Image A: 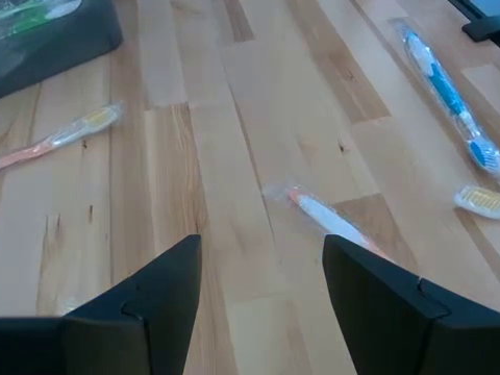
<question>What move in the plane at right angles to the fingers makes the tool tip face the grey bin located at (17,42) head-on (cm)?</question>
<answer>left by 23.6 and up by 8.2</answer>
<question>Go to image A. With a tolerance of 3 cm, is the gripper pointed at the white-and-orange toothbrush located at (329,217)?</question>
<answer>no</answer>
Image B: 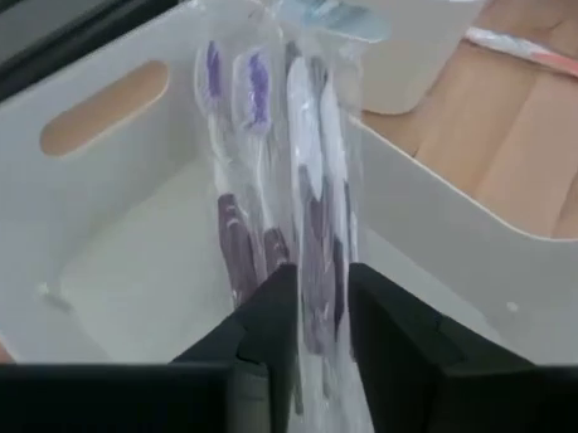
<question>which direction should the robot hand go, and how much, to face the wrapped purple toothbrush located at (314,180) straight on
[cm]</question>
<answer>left by 0.3 and up by 2.1</answer>
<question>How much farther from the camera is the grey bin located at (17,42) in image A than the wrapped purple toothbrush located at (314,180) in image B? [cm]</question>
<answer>21.5</answer>
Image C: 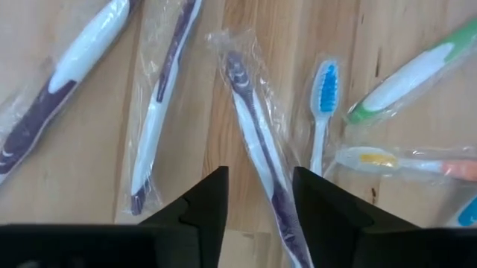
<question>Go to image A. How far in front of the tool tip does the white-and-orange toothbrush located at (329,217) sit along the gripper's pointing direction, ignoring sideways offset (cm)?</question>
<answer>13.0</answer>
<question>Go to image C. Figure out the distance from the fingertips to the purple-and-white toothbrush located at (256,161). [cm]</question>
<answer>2.8</answer>
